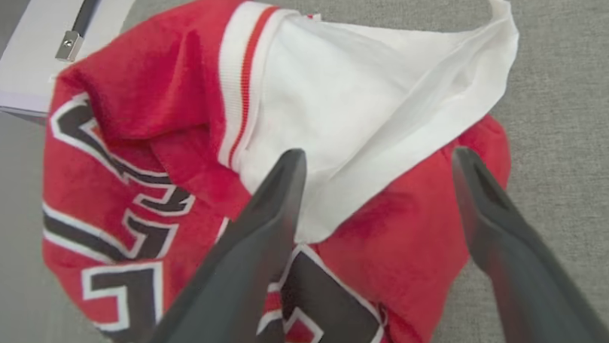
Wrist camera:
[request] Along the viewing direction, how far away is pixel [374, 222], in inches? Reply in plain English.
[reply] Its depth is about 4.7 inches.
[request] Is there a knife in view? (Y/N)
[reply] N
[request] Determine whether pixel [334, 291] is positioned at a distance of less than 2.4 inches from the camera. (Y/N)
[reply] N
